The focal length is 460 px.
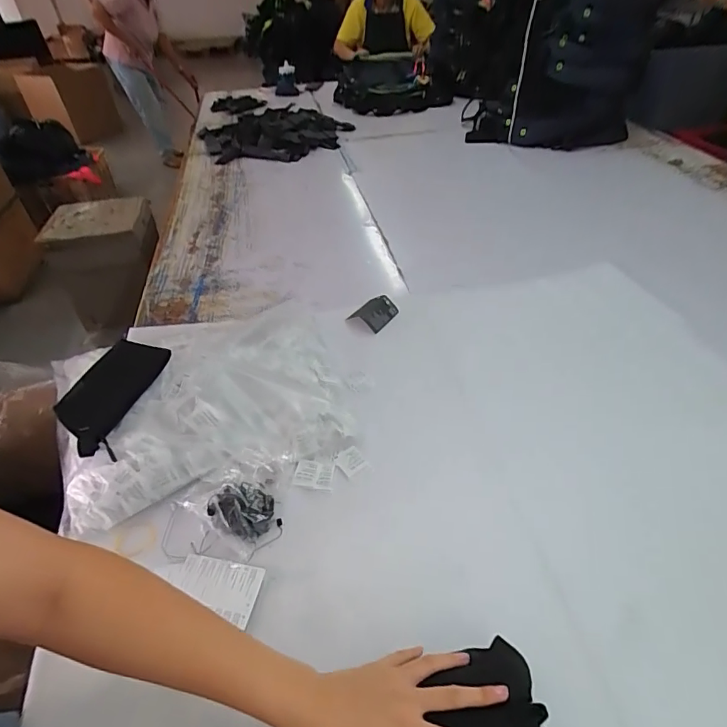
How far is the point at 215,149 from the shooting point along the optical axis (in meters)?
1.844

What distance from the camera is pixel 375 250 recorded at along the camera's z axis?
48.67 inches

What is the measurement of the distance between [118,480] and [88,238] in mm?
1803

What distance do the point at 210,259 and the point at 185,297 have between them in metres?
0.181

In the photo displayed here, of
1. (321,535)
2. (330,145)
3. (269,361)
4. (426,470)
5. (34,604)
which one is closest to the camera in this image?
(34,604)

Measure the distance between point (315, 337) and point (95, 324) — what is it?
5.483 ft

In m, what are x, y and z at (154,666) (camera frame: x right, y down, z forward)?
(-0.154, 0.223, 0.336)

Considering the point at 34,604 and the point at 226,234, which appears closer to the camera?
the point at 34,604

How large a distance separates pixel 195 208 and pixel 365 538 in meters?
1.234

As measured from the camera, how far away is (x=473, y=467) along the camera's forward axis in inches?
27.73

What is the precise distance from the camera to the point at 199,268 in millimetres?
1155

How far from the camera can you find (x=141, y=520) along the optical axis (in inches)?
24.51

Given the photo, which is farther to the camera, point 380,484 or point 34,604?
point 380,484

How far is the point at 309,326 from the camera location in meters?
0.895

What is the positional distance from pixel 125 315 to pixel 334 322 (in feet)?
4.915

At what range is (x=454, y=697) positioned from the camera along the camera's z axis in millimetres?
394

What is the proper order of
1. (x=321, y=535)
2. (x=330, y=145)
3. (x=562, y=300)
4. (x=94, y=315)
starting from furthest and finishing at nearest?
(x=94, y=315) → (x=330, y=145) → (x=562, y=300) → (x=321, y=535)

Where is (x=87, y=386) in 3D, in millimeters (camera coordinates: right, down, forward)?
(-416, 35, 687)

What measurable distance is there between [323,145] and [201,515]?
1.604m

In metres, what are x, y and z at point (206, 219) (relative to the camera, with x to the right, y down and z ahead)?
(-0.476, -0.436, 1.378)

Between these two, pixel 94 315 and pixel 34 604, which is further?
pixel 94 315

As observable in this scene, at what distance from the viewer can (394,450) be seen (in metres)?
0.713

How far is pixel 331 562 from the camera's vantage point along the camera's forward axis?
0.585 m
